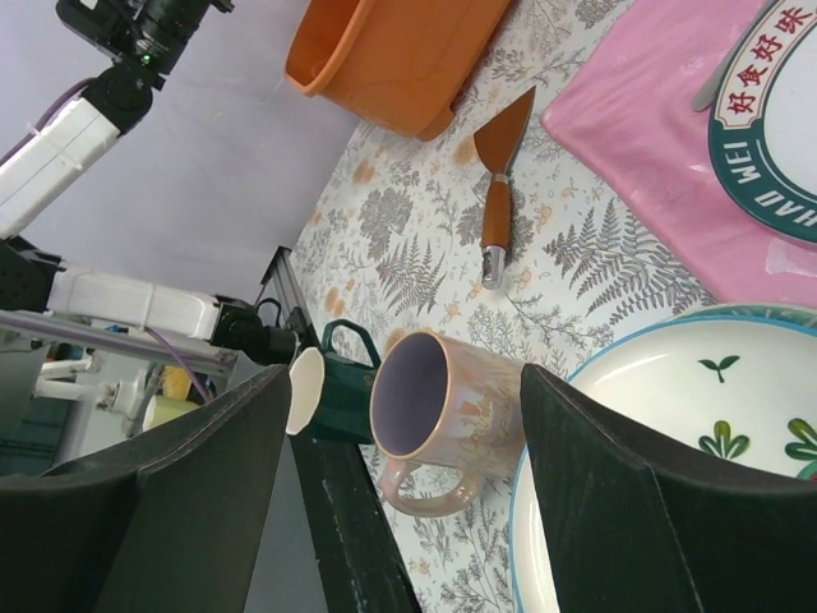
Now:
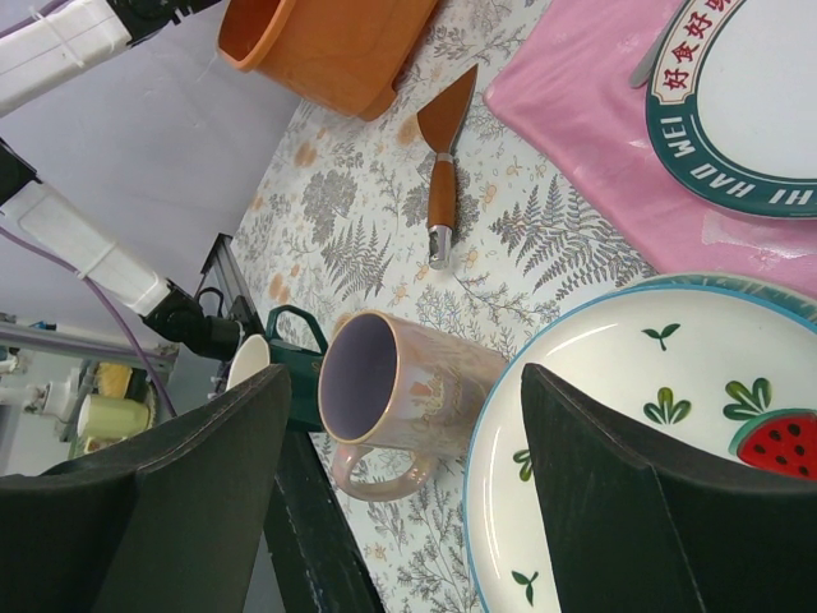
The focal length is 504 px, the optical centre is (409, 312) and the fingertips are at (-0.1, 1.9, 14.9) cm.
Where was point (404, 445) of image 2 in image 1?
[451, 463]
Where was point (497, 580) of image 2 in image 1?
[541, 607]
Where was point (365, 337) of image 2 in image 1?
[417, 356]
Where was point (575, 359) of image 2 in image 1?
[627, 387]
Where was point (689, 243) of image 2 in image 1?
[752, 272]
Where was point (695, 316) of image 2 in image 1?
[756, 348]
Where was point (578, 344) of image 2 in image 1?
[632, 371]
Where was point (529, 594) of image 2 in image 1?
out of view
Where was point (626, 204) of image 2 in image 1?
[685, 230]
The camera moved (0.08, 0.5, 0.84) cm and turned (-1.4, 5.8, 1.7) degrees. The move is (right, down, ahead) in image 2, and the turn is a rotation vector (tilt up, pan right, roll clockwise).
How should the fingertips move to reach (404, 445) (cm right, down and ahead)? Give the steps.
In image 1: (451, 463)
Lens distortion: small
With the camera's turn undone = (451, 463) rotated by (1.4, -5.8, -1.7) degrees = (404, 449)
Disparity in y = 449 - 445 = 4 px, too small to triangulate
Estimated depth ≈ 31.7 cm
Right of the camera = (x - centre x) × depth / focal length = (404 - 409) × 31.7 / 504 = -0.3 cm
Down from the camera = (y - centre y) × depth / focal length = (445 - 312) × 31.7 / 504 = 8.4 cm
From the fingertips = (right, down, depth) - fingertips = (-0.3, 8.4, 31.7) - (-0.1, 1.9, 14.9) = (-0.2, 6.5, 16.8) cm
If I closed now, would that point be between the fingertips? no
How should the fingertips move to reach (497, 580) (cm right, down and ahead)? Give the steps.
In image 1: (541, 607)
Lens distortion: small
With the camera's turn undone = (541, 607) rotated by (1.4, -5.8, -1.7) degrees = (494, 581)
Disparity in x = 494 - 497 = -3 px, too small to triangulate
Estimated depth ≈ 27.1 cm
Right of the camera ≈ 4.8 cm
Down from the camera ≈ 14.6 cm
From the fingertips = (right, down, depth) - fingertips = (4.8, 14.6, 27.1) - (-0.1, 1.9, 14.9) = (4.9, 12.7, 12.2) cm
If I closed now, would that point be between the fingertips? no
